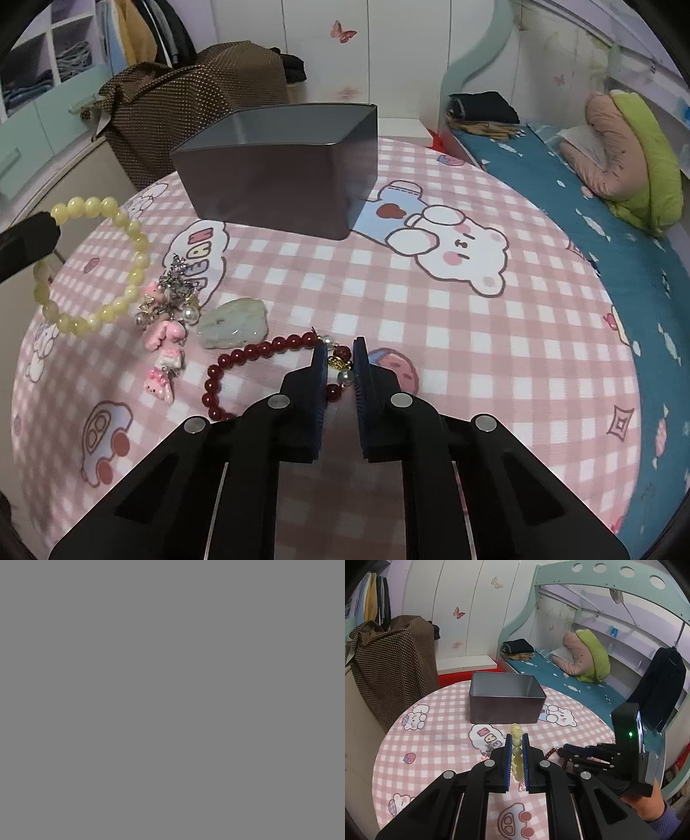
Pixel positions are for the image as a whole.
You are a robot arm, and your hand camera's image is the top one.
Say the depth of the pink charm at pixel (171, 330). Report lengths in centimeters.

13.6 centimeters.

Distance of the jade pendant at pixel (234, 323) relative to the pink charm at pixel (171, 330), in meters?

0.043 meters.

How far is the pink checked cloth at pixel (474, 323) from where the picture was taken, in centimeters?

13.5 centimeters.

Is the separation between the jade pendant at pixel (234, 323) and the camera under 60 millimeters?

No.

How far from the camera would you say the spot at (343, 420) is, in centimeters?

10.9 centimeters.

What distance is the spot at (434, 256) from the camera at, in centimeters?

16.7 centimeters.

